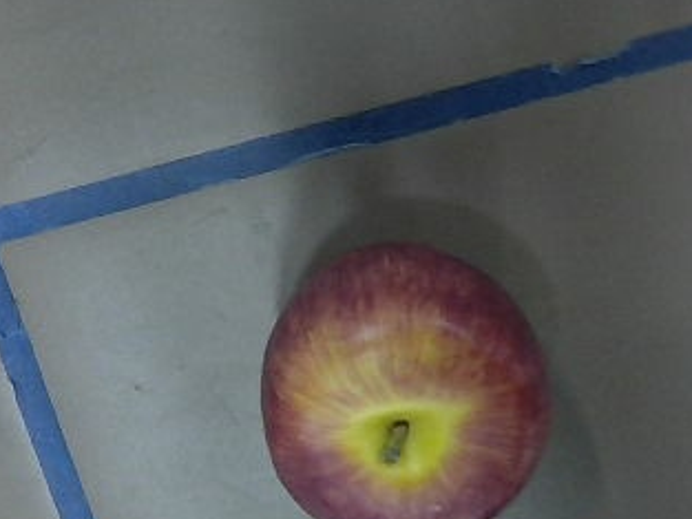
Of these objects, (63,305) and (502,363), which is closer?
(502,363)

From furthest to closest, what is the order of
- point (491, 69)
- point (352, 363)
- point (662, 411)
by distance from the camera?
1. point (662, 411)
2. point (491, 69)
3. point (352, 363)

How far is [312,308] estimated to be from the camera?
25.5 centimetres

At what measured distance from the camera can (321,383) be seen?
0.811ft

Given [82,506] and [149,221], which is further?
[82,506]

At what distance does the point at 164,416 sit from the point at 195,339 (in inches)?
1.06

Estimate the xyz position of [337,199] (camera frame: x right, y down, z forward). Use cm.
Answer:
(-0.2, -1.7, 30.1)

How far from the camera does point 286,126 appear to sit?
0.972 ft

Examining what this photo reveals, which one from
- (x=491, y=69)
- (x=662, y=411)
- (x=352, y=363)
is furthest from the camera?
(x=662, y=411)

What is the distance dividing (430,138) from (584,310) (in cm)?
7.1

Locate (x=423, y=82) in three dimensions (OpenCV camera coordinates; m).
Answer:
(0.022, -0.051, 0.293)

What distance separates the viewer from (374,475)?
252mm

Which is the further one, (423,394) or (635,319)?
(635,319)

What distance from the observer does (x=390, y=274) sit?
25.7 cm

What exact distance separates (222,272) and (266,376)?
5.5 centimetres

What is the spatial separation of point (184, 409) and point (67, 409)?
35 mm

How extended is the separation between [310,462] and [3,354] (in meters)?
0.11

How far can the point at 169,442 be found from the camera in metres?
0.32

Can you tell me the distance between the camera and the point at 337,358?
0.807ft

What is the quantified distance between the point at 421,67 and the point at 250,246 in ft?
0.24

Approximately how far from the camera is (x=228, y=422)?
317mm

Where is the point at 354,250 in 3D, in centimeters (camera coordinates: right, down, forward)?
(0.2, -0.2, 27.7)

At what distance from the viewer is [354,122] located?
295 mm
